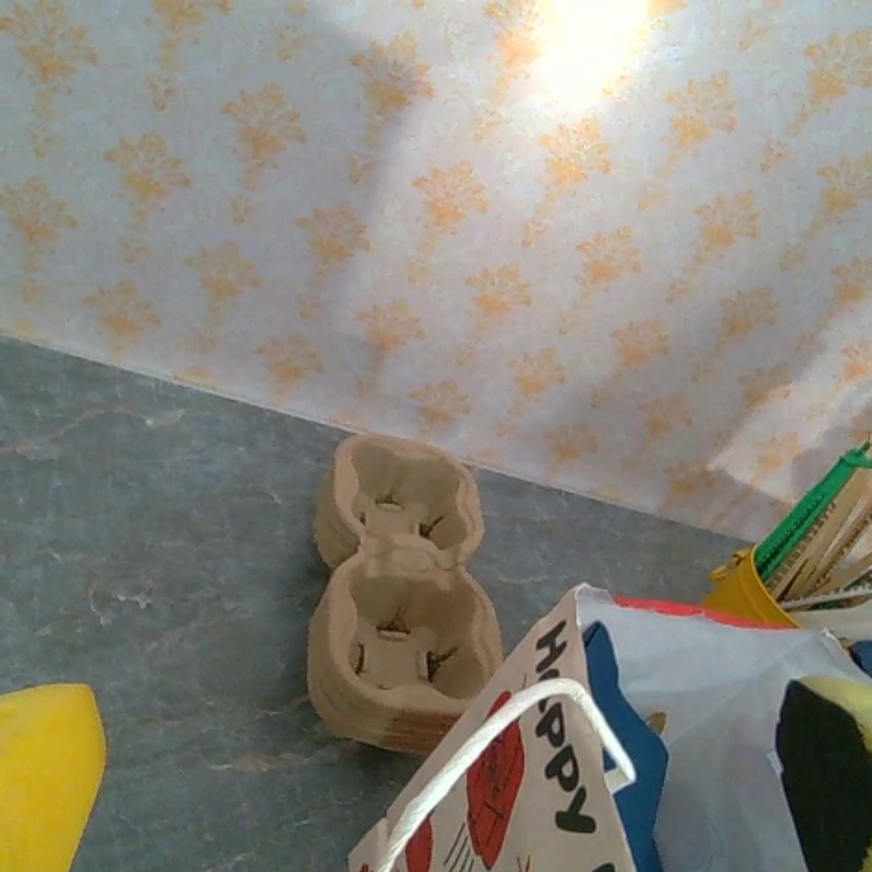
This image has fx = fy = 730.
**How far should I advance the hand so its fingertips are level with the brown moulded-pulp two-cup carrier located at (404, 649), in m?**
0.291 meters in the pointing direction.

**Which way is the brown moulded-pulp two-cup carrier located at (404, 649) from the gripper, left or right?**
left

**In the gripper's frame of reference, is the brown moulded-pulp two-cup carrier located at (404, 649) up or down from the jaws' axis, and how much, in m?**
Move the gripper 0.244 meters down.

